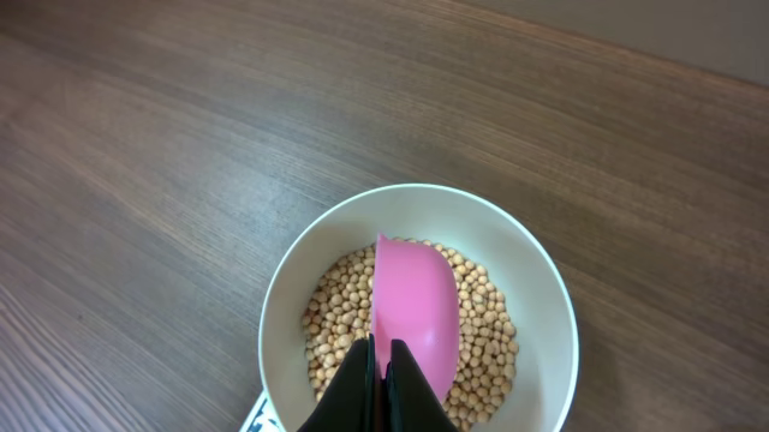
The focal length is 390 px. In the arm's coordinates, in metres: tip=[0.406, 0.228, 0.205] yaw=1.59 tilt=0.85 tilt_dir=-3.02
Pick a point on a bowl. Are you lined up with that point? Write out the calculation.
Bowl: pixel (439, 214)
Going straight down, the gripper lands at: (414, 376)
Gap right in the picture: about 0.022 m
Gap up in the picture: about 0.097 m
Picture right, in the arm's axes = (cos(yaw), sin(yaw)) = (cos(1.59), sin(1.59)) = (-0.019, 1.000)
Picture up, in the arm's axes = (-sin(yaw), cos(yaw)) = (-1.000, -0.019)
Move = gap right * picture right + gap up * picture up = 0.022 * (-0.019, 1.000) + 0.097 * (-1.000, -0.019) = (-0.097, 0.020) m
Goal = tip + move = (0.406, 0.228) + (-0.097, 0.020) = (0.309, 0.248) m
Distance to move = sqrt((-0.097)^2 + 0.020^2) = 0.099 m
Lined up (within 0.02 m)? 0.099 >= 0.02, so no
